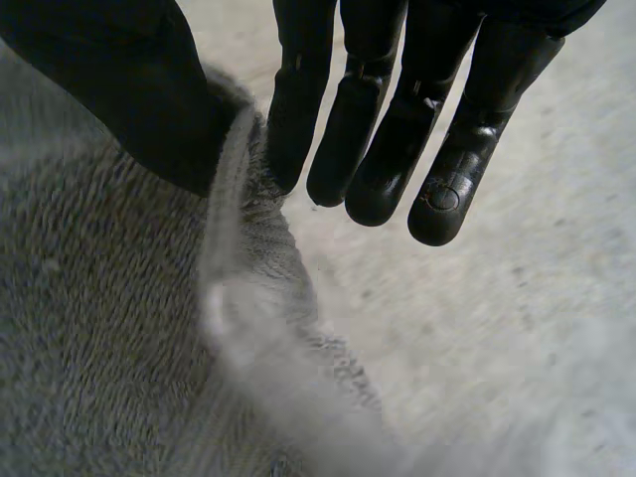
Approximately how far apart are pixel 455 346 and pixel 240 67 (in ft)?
1.768

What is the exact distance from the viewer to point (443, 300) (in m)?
0.601

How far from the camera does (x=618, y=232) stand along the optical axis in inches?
27.72

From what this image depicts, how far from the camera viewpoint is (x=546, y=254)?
659mm

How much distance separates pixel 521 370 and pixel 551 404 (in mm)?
72

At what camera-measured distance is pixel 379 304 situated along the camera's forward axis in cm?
57.7

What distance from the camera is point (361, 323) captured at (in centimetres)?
56.5

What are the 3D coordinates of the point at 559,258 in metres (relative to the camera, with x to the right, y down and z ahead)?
(0.419, 0.040, 0.664)

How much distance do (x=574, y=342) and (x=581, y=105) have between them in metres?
0.446

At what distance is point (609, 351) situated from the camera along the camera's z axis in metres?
0.649

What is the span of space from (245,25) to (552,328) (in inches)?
27.36

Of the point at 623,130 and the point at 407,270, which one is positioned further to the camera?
the point at 623,130

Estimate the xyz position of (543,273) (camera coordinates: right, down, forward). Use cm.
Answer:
(38.2, 6.4, 65.0)

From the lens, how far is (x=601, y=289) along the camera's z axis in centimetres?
67.0

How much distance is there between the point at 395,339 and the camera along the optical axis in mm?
572

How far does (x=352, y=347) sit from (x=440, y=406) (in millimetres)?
159

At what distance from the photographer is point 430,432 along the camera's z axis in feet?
1.826

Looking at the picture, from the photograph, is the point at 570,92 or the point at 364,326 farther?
the point at 570,92

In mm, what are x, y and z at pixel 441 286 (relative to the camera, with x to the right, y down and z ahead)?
(196, 79, 604)

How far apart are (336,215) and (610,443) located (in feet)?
1.856
